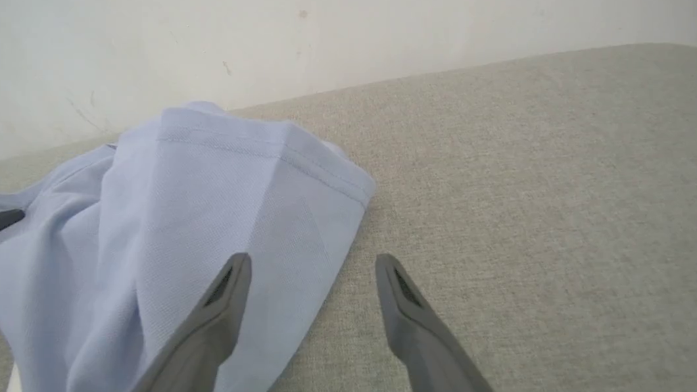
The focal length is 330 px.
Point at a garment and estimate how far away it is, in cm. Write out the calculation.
Pixel: (215, 185)
Edge pixels: (17, 364), (369, 199)
Apparent span = sqrt((369 - 17)**2 + (364 - 199)**2) = 389 px
Physical span ~ 18.8 cm
Depth = focal length * physical span / apparent span = 330 * 18.8 / 389 = 15.9 cm
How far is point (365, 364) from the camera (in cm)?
15.3
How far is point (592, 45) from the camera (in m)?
0.456
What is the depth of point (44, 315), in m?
0.153
